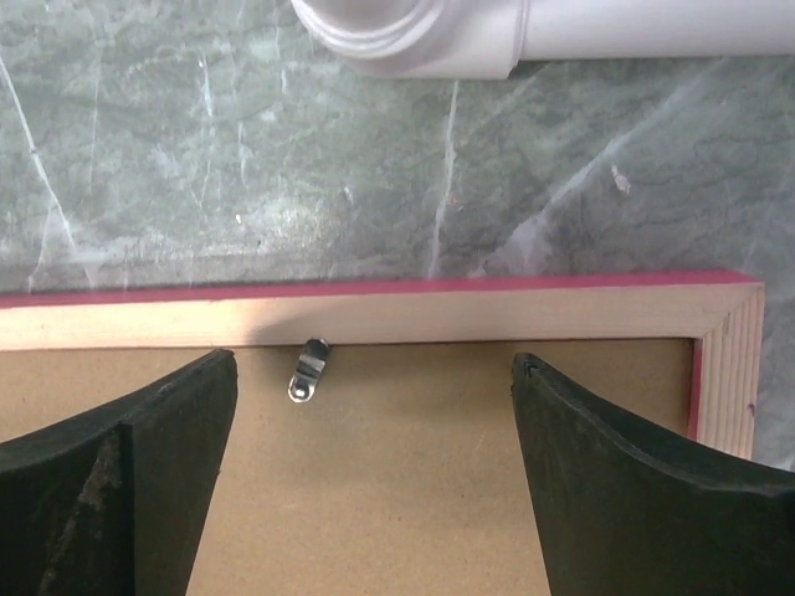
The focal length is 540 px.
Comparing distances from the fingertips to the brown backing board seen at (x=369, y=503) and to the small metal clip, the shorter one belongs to the small metal clip.
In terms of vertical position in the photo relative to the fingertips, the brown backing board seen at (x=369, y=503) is further down.
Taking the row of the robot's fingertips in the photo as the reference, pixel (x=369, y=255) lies above it.
